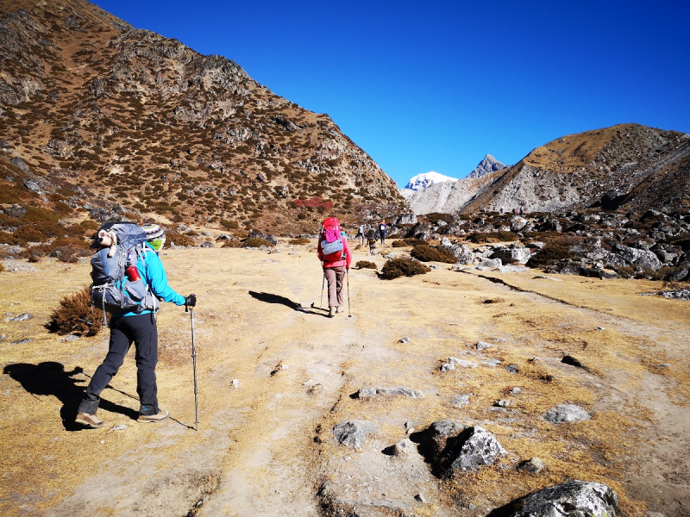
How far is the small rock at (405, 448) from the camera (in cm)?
376.6
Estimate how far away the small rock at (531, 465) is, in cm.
323.8
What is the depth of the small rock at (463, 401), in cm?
484.0
